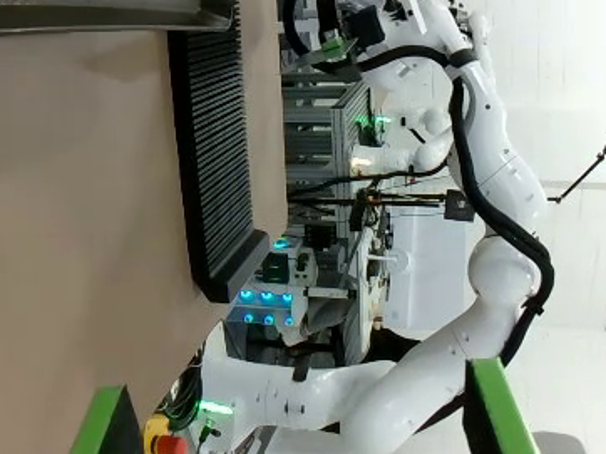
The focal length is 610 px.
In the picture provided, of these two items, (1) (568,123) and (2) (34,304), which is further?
(1) (568,123)

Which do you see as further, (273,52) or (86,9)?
(273,52)

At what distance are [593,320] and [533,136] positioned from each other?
69.49 inches

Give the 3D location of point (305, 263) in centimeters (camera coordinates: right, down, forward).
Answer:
(1.3, 18.2, 298.7)

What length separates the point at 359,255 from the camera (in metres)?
2.789

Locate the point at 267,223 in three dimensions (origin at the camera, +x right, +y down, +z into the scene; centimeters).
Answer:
(-6.0, -0.6, 101.4)

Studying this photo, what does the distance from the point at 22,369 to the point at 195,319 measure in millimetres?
346

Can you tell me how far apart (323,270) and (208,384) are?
6.447 ft

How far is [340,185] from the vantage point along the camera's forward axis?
268.1 cm

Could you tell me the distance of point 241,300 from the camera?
3113mm

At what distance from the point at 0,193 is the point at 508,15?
4319mm

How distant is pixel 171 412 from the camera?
95.6 cm

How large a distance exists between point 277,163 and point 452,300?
1926 mm

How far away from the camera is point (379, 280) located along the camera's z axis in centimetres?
293.5

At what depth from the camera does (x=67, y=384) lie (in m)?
0.501

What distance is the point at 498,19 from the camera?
409.8 cm

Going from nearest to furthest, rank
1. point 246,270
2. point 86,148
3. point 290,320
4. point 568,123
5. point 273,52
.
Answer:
point 86,148 → point 246,270 → point 273,52 → point 290,320 → point 568,123

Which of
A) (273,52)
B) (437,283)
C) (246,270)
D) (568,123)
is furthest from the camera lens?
(568,123)

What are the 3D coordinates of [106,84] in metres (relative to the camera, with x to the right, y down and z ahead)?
(-0.185, -0.134, 0.540)

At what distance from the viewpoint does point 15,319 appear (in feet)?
1.418

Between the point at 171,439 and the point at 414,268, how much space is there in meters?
2.151

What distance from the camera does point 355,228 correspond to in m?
2.736

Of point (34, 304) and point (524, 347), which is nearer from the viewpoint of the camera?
point (34, 304)
